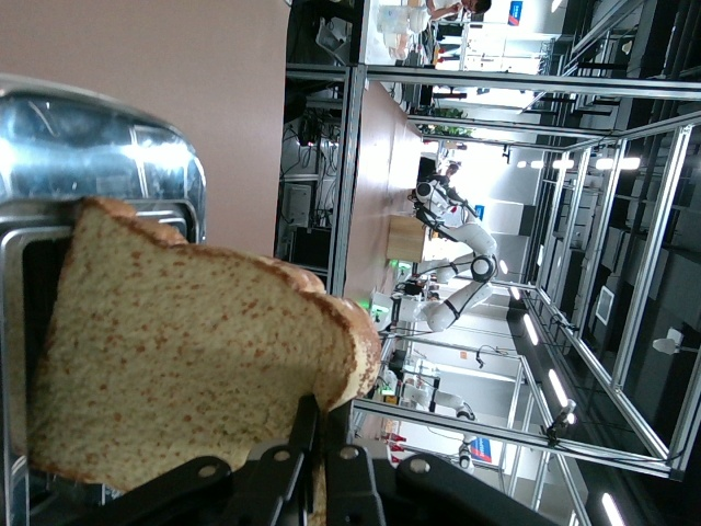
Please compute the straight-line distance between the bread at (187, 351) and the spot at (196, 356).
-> 0.004 metres
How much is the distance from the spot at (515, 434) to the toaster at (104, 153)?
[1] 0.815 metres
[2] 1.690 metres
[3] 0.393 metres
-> [2] 1.690 metres
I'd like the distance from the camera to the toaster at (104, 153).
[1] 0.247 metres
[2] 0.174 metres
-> [2] 0.174 metres
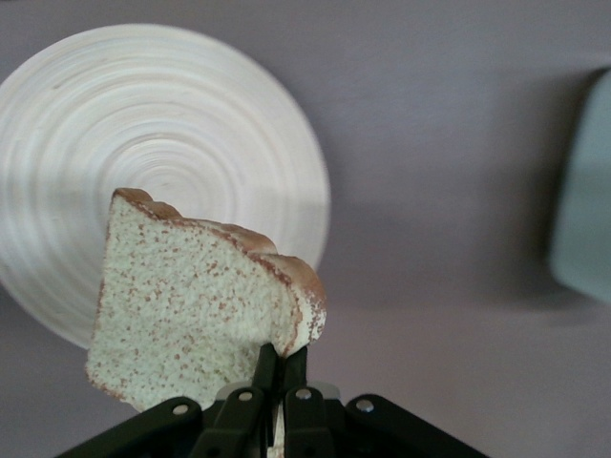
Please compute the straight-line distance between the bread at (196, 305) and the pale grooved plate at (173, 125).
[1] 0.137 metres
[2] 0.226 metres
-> [2] 0.226 metres
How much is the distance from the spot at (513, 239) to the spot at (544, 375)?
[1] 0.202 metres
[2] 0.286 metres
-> [1] 0.202 metres
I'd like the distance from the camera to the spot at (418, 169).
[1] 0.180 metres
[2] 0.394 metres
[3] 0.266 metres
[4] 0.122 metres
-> [2] 0.394 metres
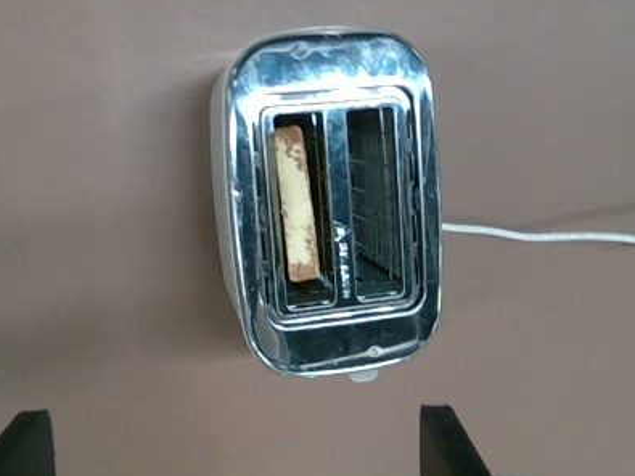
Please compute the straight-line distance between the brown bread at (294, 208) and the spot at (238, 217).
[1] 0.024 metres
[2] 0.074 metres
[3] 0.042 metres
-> [3] 0.042 metres
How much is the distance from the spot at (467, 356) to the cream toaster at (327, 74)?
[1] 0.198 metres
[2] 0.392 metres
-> [2] 0.392 metres
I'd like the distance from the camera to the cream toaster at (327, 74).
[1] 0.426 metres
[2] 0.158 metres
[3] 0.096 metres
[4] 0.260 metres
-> [1] 0.426 metres
